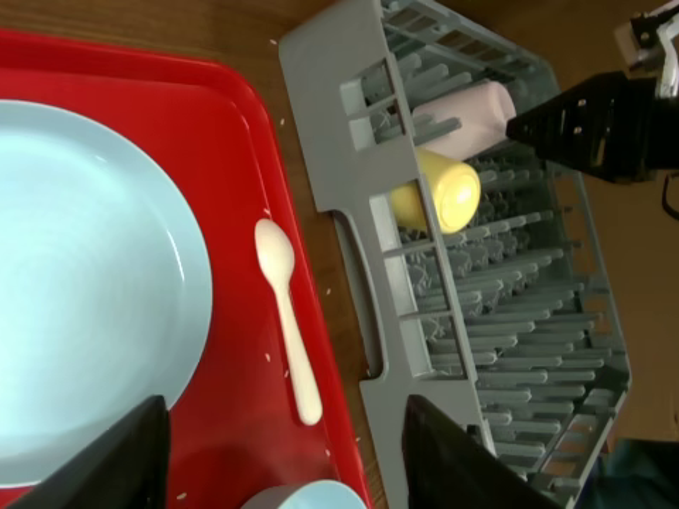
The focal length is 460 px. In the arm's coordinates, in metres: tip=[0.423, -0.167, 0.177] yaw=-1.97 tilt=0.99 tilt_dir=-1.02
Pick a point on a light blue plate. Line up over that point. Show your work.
Light blue plate: at (24, 270)
Where the gripper would land: (44, 399)
Error right in the picture ≈ -0.019 m
Error up in the picture ≈ 0.063 m
Picture right, in the arm's axes = (cos(yaw), sin(yaw)) = (cos(-1.97), sin(-1.97)) = (-0.389, -0.921)
Picture up, in the arm's axes = (-sin(yaw), cos(yaw)) = (0.921, -0.389)
Move = error right × picture right + error up × picture up = -0.019 × (-0.389, -0.921) + 0.063 × (0.921, -0.389) = (0.065, -0.007) m
New position = tip + move = (0.423, -0.167) + (0.065, -0.007) = (0.488, -0.174) m
Length of the move = √(0.065² + (-0.007)²) = 0.065 m
Lined up to begin with (within 0.02 m)? 0.065 ≥ 0.02, so no
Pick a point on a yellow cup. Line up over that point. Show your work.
Yellow cup: at (451, 177)
Where the gripper would land: (44, 399)
Error right in the picture ≈ 0.229 m
Error up in the picture ≈ 0.160 m
Picture right, in the arm's axes = (cos(yaw), sin(yaw)) = (cos(-1.97), sin(-1.97)) = (-0.389, -0.921)
Picture up, in the arm's axes = (-sin(yaw), cos(yaw)) = (0.921, -0.389)
Move = error right × picture right + error up × picture up = 0.229 × (-0.389, -0.921) + 0.160 × (0.921, -0.389) = (0.058, -0.273) m
New position = tip + move = (0.423, -0.167) + (0.058, -0.273) = (0.481, -0.440) m
Length of the move = √(0.058² + (-0.273)²) = 0.279 m
Lined up to begin with (within 0.02 m)? 0.279 ≥ 0.02, so no
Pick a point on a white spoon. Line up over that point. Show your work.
White spoon: at (272, 242)
Where the gripper would land: (44, 399)
Error right in the picture ≈ 0.139 m
Error up in the picture ≈ 0.112 m
Picture right, in the arm's axes = (cos(yaw), sin(yaw)) = (cos(-1.97), sin(-1.97)) = (-0.389, -0.921)
Picture up, in the arm's axes = (-sin(yaw), cos(yaw)) = (0.921, -0.389)
Move = error right × picture right + error up × picture up = 0.139 × (-0.389, -0.921) + 0.112 × (0.921, -0.389) = (0.049, -0.172) m
New position = tip + move = (0.423, -0.167) + (0.049, -0.172) = (0.472, -0.339) m
Length of the move = √(0.049² + (-0.172)²) = 0.179 m
Lined up to begin with (within 0.02 m)? 0.179 ≥ 0.02, so no
